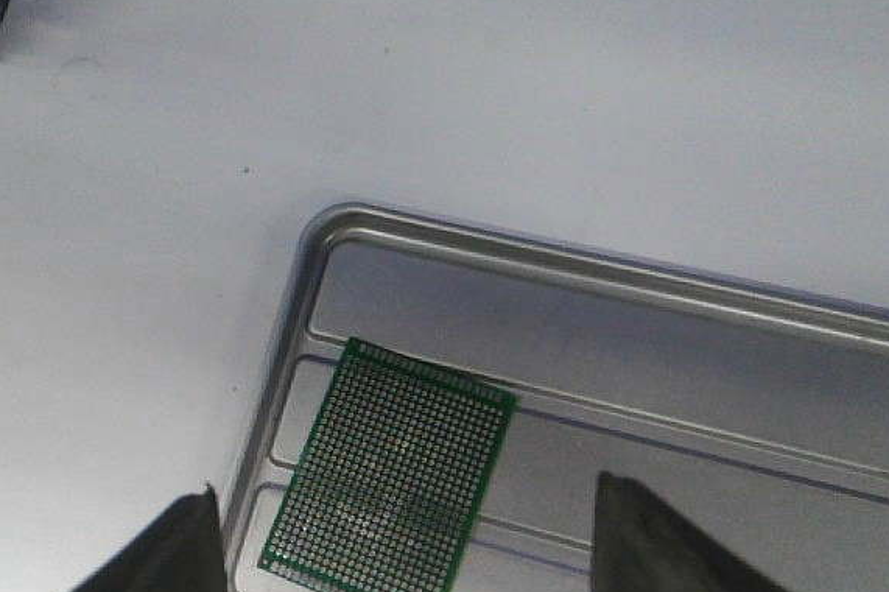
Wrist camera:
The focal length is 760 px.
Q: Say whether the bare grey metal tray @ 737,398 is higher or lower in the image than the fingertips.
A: higher
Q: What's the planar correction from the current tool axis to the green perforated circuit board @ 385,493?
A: left by 0.2 in, then down by 2.5 in
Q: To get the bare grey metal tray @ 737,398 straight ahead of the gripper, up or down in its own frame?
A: down
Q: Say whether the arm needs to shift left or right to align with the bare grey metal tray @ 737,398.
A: right
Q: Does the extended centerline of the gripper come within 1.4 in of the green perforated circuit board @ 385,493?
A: no
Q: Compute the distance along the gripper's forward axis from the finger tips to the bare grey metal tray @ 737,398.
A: approximately 5.0 in
